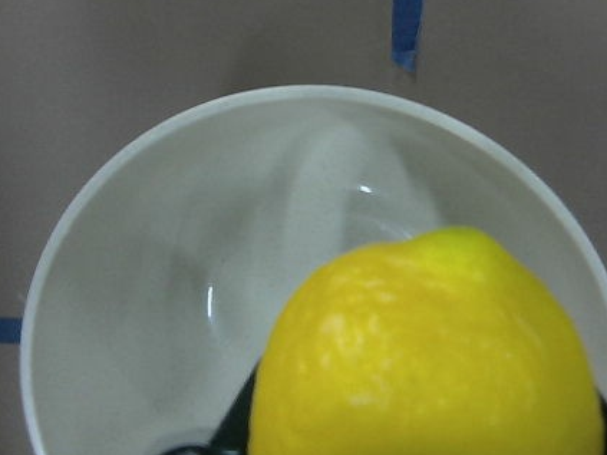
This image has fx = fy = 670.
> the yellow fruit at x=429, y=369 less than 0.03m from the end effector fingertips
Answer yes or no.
No.
